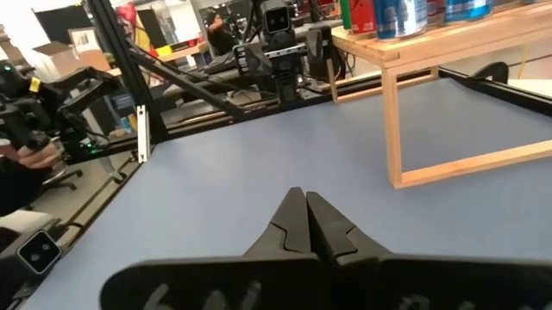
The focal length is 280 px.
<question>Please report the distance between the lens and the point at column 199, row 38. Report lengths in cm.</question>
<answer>Approx. 215.6 cm</answer>
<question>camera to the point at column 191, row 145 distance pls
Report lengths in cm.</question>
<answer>Approx. 67.2 cm</answer>
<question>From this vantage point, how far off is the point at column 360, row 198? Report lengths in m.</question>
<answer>Approx. 0.347 m</answer>
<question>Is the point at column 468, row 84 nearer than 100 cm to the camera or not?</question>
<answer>Yes</answer>
